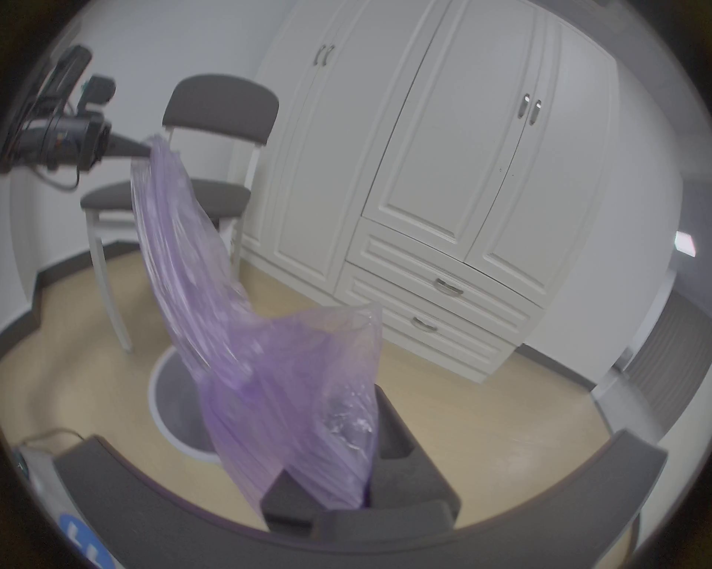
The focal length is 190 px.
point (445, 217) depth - 59 cm
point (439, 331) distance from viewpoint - 72 cm
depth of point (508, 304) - 59 cm
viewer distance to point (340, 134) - 59 cm
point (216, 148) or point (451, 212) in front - point (451, 212)
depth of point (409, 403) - 58 cm
